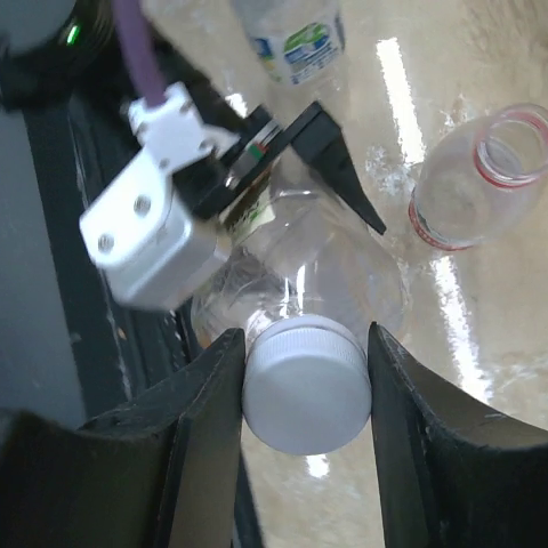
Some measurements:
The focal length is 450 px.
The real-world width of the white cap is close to four centimetres.
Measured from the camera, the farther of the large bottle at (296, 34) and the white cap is the large bottle.
